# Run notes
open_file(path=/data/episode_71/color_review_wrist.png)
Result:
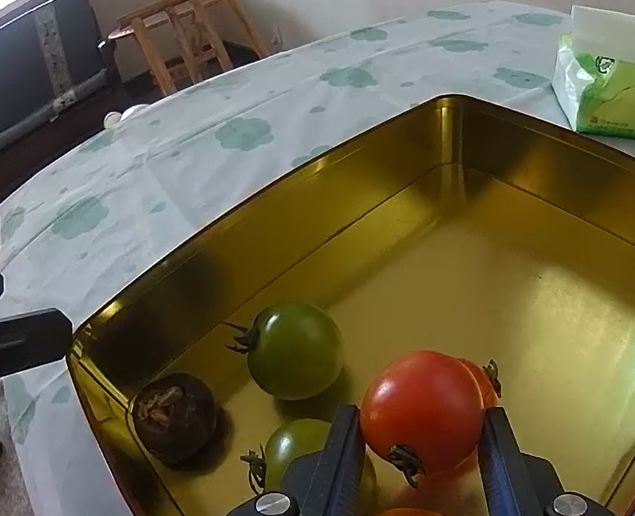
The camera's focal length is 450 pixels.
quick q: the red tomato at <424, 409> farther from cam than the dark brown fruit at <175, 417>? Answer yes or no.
no
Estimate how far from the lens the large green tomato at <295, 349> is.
~6 inches
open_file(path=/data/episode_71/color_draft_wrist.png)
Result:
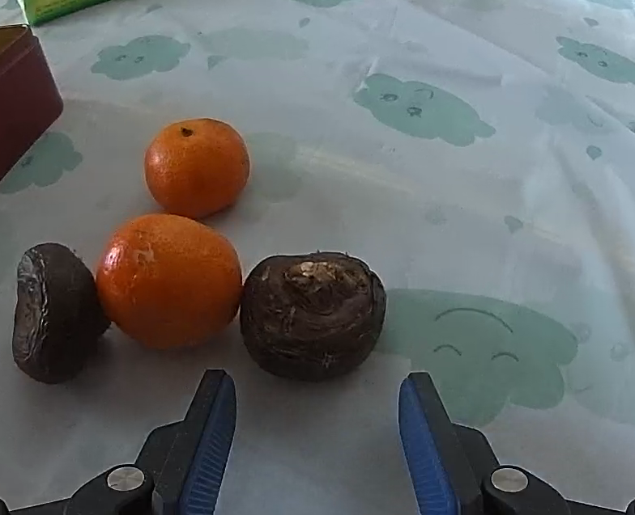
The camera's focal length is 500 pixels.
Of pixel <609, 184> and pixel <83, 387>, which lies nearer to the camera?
pixel <83, 387>
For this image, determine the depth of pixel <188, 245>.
~5 inches
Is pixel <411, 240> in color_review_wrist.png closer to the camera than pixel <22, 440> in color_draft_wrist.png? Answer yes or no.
no
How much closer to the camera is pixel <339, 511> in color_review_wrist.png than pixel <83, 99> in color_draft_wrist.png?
6 inches
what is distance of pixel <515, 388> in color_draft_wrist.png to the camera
~5 inches
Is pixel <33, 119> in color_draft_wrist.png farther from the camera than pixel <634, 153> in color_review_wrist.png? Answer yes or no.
no
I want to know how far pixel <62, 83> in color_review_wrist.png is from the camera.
~82 inches
